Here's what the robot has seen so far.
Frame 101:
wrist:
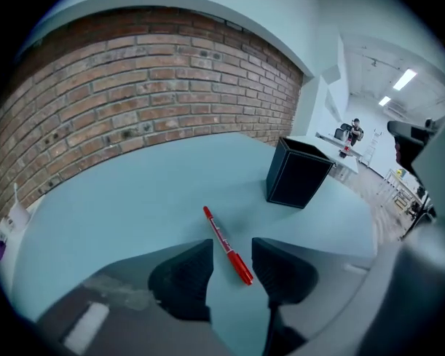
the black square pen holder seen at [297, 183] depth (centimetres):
15.8
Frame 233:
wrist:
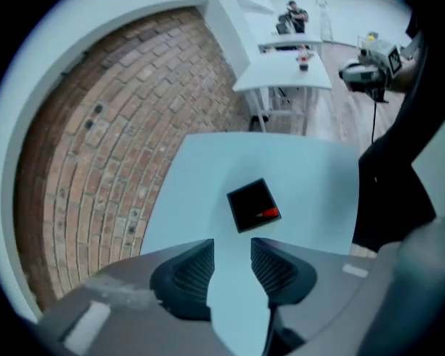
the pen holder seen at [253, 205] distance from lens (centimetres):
28.6
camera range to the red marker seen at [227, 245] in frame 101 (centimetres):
11.9
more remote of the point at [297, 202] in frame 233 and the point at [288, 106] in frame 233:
point at [288, 106] in frame 233
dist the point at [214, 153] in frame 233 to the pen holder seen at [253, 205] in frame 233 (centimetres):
25.4
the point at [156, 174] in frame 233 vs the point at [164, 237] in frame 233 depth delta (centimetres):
11.4
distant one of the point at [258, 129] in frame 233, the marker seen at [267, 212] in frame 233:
point at [258, 129] in frame 233
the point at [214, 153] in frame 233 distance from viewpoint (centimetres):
43.4
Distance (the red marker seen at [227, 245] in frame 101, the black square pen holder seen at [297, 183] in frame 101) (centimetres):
14.3
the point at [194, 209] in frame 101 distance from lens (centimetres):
18.1
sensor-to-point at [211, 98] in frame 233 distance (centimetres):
68.7
